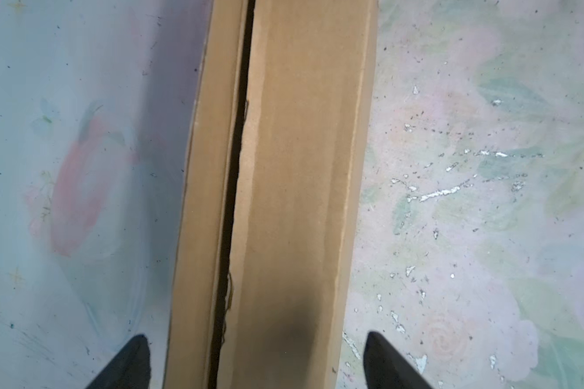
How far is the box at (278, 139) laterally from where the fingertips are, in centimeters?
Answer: 1.2 right
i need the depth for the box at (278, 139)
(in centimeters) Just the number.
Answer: 12.5
